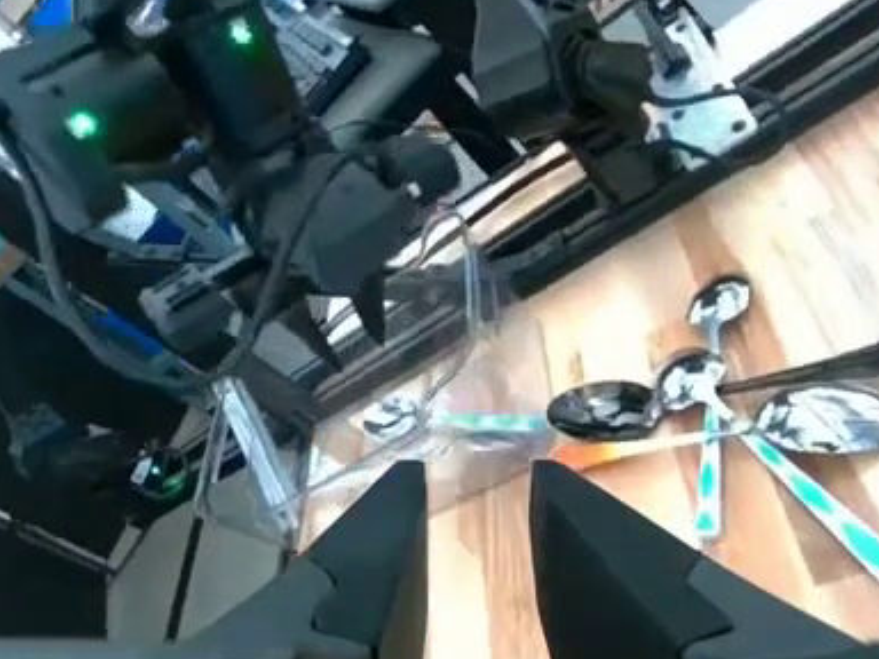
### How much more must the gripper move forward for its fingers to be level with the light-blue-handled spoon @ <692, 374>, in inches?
11.8 in

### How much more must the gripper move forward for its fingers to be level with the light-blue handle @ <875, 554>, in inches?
6.5 in

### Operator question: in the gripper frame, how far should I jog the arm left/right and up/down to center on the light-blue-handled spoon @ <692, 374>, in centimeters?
right by 15.1 cm, down by 9.6 cm

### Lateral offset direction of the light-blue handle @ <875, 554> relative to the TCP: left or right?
right

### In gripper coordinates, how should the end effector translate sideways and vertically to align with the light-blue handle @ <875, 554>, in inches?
right by 7.3 in, down by 5.0 in

